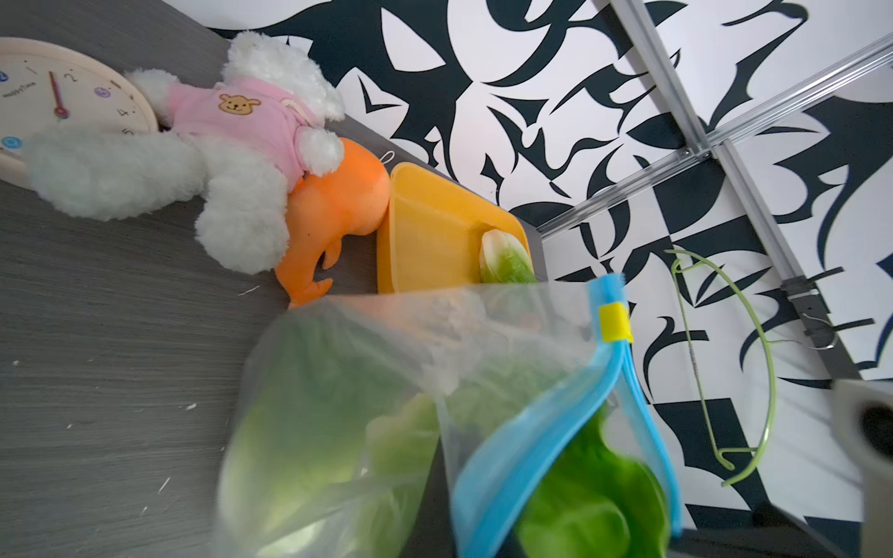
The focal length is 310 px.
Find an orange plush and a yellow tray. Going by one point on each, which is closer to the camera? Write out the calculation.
Orange plush: pixel (339, 202), depth ≈ 38.4 cm
Yellow tray: pixel (438, 219), depth ≈ 61.4 cm
Comparison: 38.4 < 61.4
Answer: orange plush
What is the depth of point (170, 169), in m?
0.28
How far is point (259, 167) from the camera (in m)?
0.31
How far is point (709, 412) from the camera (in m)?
0.59
